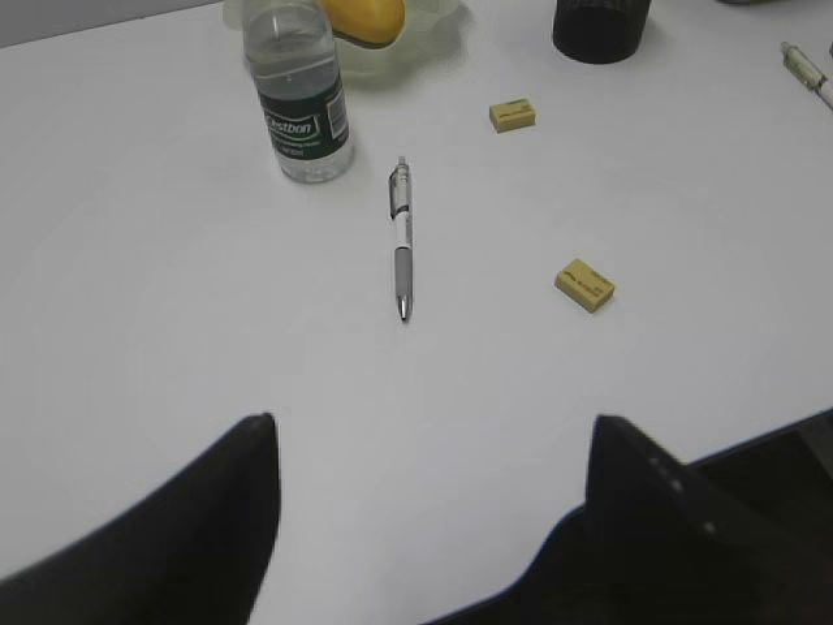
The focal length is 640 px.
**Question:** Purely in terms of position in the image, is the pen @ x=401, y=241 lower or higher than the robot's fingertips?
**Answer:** Higher

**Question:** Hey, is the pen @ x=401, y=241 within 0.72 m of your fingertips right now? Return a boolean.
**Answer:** True

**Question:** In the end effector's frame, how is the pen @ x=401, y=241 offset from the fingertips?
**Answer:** Left by 0.016 m / down by 0.055 m / forward by 0.322 m

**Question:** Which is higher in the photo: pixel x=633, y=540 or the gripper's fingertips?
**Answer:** The gripper's fingertips

